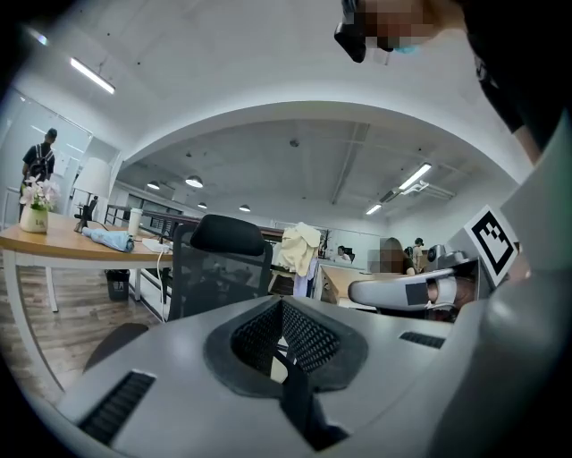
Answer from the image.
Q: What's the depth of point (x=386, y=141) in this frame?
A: 2.27 m
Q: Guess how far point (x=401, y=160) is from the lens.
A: 2.58 m
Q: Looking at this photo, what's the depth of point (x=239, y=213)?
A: 6.45 m
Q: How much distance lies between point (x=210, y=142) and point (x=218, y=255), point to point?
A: 4.22 m
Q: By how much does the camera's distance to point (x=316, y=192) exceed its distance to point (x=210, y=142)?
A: 2.13 m
